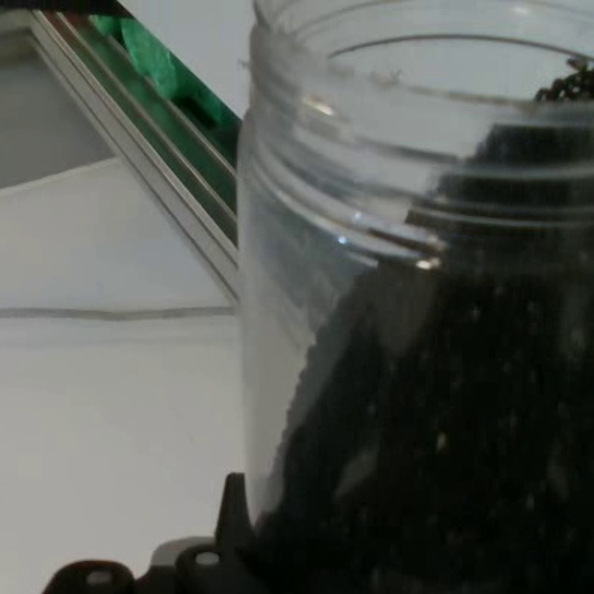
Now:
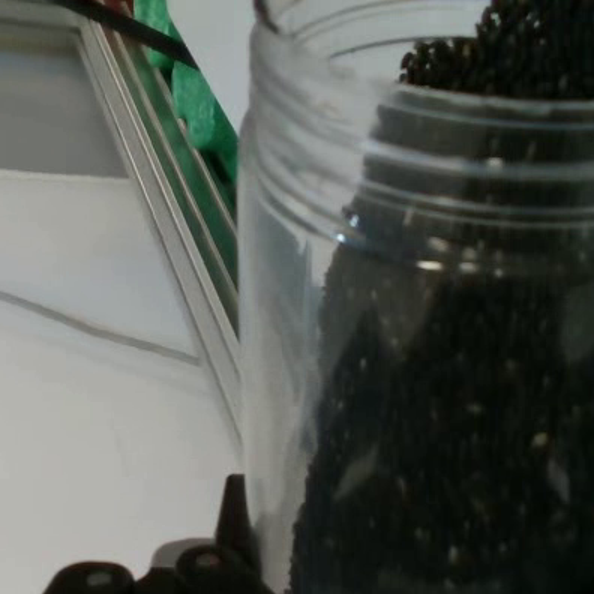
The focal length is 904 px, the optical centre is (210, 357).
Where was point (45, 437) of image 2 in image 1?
[99, 435]
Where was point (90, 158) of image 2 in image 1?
[74, 149]
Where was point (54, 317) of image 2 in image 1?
[78, 315]
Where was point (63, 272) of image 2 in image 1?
[75, 268]
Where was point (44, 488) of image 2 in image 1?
[110, 486]
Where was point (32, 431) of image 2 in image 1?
[84, 434]
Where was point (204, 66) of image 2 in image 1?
[134, 10]
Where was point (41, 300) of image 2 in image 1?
[60, 304]
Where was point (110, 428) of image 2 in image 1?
[161, 406]
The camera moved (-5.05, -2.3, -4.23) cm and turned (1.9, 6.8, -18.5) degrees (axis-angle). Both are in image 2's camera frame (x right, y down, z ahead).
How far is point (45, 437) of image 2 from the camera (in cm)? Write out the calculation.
Match in image 1: (99, 435)
Lens distortion: small
Corrected for the turn = (99, 435) rotated by (-1.9, -6.8, 18.5) degrees = (-35, 409)
Disparity in x = -35 - 45 = -80 px
Pixels from centre = -35 - 210 = -245 px
Depth = (focal length × move right - pixels from centre × move ahead) / disparity = (904 × (-5.05) - (-245) × (-4.23)) / (-80) = (-4565.2 - 1036.35) / (-80) = -5601.55 / (-80) = 70.0 cm
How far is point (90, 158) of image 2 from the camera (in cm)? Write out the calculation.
Match in image 1: (74, 149)
Lens distortion: small
Corrected for the turn = (74, 149) rotated by (-1.9, -6.8, 18.5) degrees = (35, 126)
Disparity in x = 35 - 90 = -55 px
Pixels from centre = 35 - 210 = -175 px
Depth = (focal length × move right - pixels from centre × move ahead) / disparity = (904 × (-5.05) - (-175) × (-4.23)) / (-55) = (-4565.2 - 740.25) / (-55) = -5305.45 / (-55) = 96.5 cm
